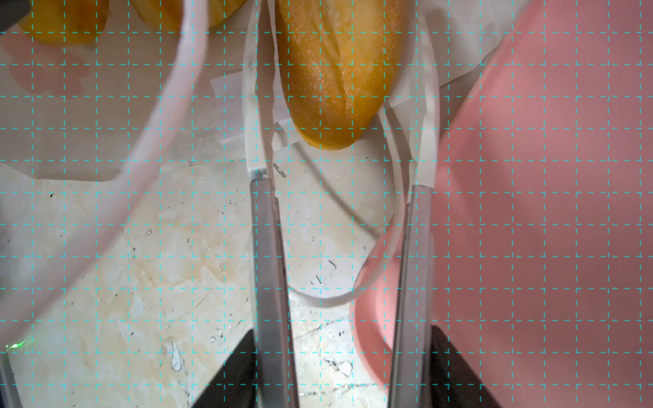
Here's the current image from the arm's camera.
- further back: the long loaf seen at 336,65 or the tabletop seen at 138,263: the tabletop
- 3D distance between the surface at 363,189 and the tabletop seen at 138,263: 179mm
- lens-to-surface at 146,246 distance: 230mm
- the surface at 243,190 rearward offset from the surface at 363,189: 34mm
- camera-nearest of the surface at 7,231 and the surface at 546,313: the surface at 546,313
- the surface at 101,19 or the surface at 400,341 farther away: the surface at 101,19
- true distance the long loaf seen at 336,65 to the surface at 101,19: 147mm
